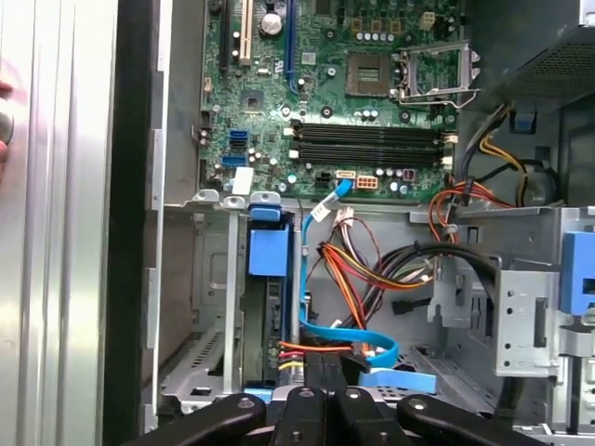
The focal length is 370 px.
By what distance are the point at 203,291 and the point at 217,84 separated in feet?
0.666

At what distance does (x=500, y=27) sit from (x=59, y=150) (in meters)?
0.423

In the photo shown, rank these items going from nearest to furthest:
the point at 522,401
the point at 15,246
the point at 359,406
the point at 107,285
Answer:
the point at 359,406, the point at 107,285, the point at 522,401, the point at 15,246

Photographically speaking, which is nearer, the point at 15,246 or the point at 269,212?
the point at 269,212

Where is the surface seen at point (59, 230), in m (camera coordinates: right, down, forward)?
(-0.243, 0.003, 0.371)

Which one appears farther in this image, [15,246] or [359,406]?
[15,246]

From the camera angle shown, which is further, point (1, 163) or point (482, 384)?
point (1, 163)

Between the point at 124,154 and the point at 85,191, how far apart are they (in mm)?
214

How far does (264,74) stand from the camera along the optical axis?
0.351 metres

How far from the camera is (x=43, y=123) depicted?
370 millimetres

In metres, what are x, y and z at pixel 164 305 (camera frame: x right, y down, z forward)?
(-0.100, 0.058, 0.274)

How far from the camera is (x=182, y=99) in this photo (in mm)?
306

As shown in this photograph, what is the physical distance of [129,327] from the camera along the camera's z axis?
7.74 inches

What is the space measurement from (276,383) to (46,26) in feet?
1.345

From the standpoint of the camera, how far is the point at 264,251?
212 millimetres

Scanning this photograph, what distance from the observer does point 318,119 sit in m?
0.354

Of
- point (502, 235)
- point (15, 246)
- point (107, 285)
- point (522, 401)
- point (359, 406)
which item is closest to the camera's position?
point (359, 406)

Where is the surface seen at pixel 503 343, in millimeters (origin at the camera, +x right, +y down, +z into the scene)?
(118, 66, 208)

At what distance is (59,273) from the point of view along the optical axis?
37.2 cm

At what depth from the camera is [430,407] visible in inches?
4.05

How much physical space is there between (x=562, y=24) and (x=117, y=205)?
285mm

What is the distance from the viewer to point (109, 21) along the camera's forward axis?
14.51 inches

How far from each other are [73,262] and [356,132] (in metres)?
0.312
